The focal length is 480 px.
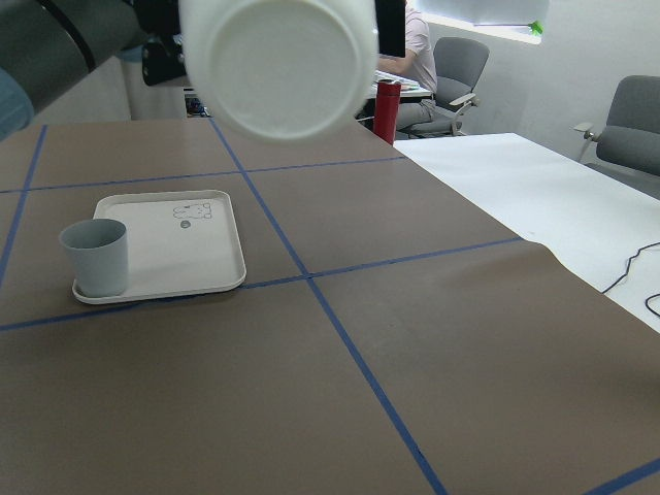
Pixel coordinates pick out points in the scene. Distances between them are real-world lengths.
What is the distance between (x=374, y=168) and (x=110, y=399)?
746 mm

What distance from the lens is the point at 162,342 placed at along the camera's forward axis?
55.5 centimetres

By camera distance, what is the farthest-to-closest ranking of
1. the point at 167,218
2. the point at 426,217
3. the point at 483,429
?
the point at 426,217 → the point at 167,218 → the point at 483,429

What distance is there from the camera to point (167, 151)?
1079 millimetres

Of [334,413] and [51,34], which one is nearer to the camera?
[51,34]

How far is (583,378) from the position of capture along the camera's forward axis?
1.795 ft

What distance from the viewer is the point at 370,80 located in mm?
224

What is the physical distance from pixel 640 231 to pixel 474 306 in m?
0.720

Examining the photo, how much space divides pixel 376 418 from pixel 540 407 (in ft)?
0.587

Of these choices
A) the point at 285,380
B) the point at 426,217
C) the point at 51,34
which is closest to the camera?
the point at 51,34

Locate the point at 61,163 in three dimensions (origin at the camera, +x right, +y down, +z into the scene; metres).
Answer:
(-0.553, -0.169, 0.976)

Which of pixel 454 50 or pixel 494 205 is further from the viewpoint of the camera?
pixel 454 50

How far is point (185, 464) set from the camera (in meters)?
0.425

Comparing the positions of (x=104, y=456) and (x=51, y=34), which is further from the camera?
(x=104, y=456)

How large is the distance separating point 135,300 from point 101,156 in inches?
21.25

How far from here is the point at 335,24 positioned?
20.5cm

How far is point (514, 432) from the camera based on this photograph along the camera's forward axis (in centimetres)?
47.8

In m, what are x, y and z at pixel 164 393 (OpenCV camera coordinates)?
(-0.172, 0.152, 0.492)

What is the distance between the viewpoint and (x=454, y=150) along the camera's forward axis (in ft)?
5.009

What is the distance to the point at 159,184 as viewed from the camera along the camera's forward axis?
92.7 cm

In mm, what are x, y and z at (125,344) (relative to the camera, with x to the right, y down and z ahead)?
(-237, 114, 548)

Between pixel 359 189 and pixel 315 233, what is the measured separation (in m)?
0.208

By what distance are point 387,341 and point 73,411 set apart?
0.342 metres
